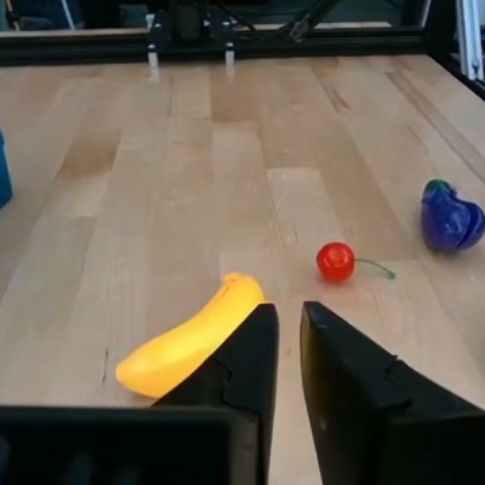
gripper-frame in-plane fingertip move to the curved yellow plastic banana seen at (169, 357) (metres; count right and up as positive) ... [-0.050, -0.069]
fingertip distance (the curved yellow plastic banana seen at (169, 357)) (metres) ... 0.121
